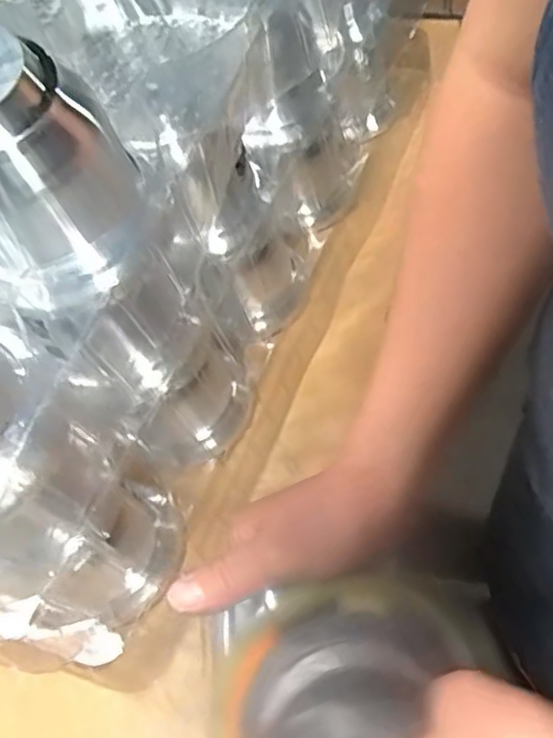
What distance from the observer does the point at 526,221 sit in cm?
27.6

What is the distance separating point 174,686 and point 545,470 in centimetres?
23.9

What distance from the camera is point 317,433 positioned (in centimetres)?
43.5

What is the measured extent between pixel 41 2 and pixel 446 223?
0.320 m

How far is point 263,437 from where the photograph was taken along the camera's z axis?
450 mm

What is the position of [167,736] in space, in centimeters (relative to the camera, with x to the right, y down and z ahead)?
(-5.7, 20.2, 35.5)

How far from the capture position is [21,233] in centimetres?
27.7

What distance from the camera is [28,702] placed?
1.235ft

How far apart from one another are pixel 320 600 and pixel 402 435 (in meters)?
0.082

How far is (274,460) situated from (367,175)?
263 millimetres

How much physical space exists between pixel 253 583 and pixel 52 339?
141mm

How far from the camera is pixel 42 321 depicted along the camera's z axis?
1.024 ft

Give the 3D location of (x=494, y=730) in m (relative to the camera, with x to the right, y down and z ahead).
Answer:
(0.068, 0.114, 0.187)

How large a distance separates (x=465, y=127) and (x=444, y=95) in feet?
0.052

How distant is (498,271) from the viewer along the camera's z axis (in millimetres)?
277

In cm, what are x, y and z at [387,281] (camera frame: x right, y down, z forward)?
(8.7, -6.4, 49.9)

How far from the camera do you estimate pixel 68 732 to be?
14.36 inches

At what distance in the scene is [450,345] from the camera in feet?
0.932
